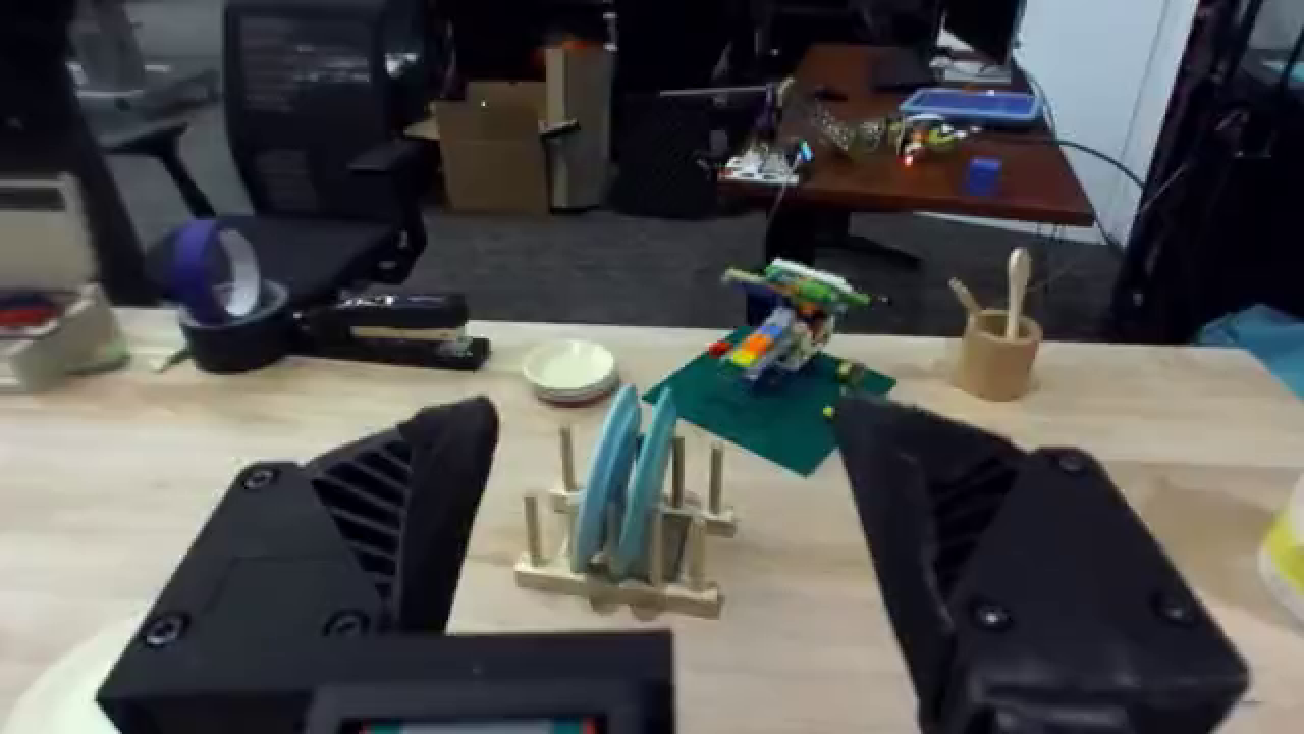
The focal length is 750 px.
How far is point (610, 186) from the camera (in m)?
3.483
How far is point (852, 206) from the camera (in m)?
1.387
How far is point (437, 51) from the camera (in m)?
3.462
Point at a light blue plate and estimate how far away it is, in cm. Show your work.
Position in the image: (618, 437)
Edges: (585, 568), (630, 386)
Size in pixels = √((630 − 585)² + (568 − 386)²) = 187 px
Actual size ≈ 10.7 cm
Distance from the camera = focal length × actual size ÷ size in pixels = 750 × 10.7 ÷ 187 = 42.9 cm
